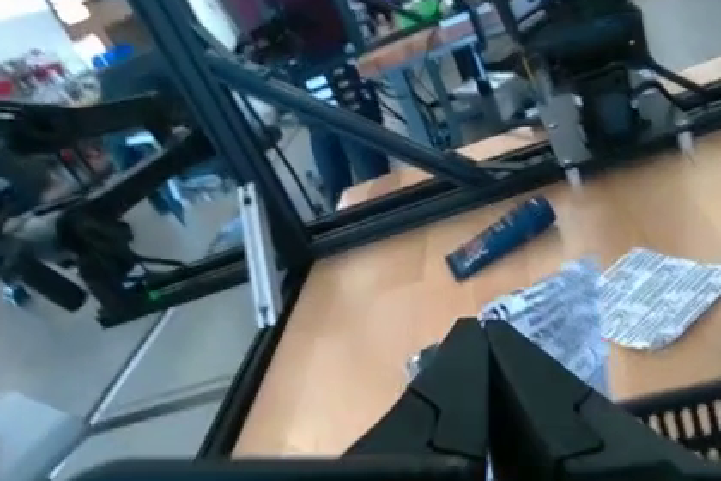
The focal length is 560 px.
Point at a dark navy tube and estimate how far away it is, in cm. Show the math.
Location: (529, 219)
Edge pixels: (451, 271), (550, 206)
Size in the image = √((550 - 451)² + (271 - 206)²) = 118 px
Physical size ≈ 10.2 cm
Distance = focal length × physical size / size in the image = 560 × 10.2 / 118 = 48.4 cm
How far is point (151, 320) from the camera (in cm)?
277.1
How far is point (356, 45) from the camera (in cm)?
177.5
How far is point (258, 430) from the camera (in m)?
0.409
